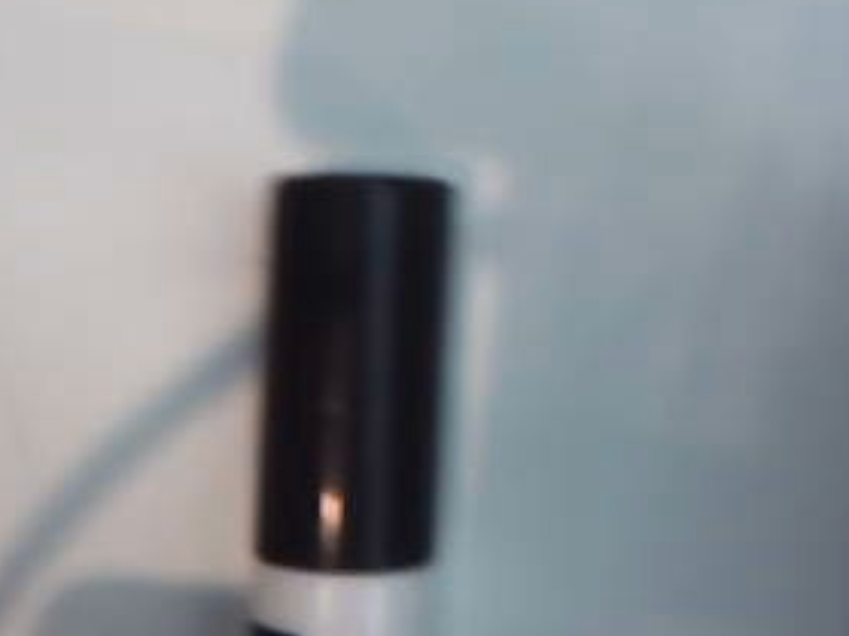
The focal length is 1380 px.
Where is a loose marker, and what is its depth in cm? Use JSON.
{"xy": [348, 482], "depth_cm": 10.9}
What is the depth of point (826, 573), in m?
0.113
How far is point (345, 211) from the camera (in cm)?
10.9
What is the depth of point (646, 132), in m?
0.117
